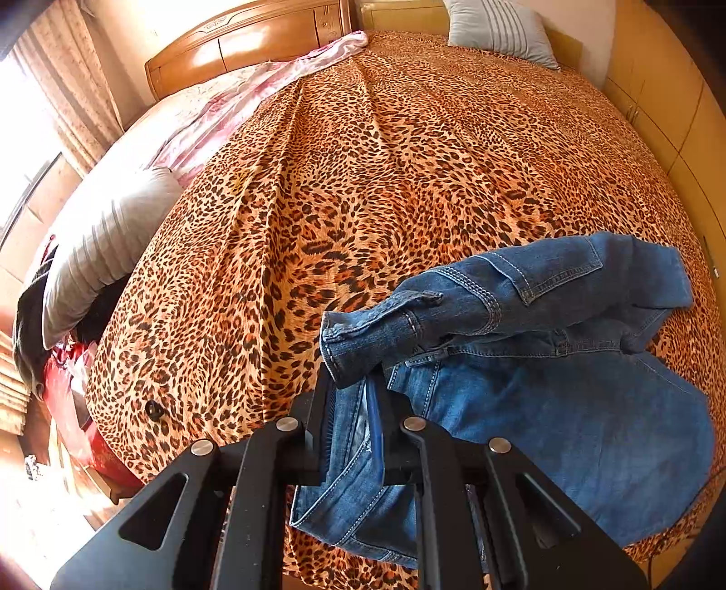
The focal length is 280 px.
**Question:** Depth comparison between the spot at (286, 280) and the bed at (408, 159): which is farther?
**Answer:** The bed at (408, 159) is farther.

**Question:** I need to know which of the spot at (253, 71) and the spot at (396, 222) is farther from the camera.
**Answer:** The spot at (253, 71) sits farther back.

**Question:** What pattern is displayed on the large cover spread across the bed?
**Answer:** A leopard print

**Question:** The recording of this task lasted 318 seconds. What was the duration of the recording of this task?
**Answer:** The recording lasted 318 seconds.

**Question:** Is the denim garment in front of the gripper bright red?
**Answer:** No, the denim garment is blue.

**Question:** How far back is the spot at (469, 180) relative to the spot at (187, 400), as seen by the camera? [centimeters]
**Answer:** Approximately 8.6 cm.

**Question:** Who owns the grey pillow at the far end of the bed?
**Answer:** Cannot be determined from the photo

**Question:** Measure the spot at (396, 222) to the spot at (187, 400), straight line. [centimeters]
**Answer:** Close to 30.9 cm.

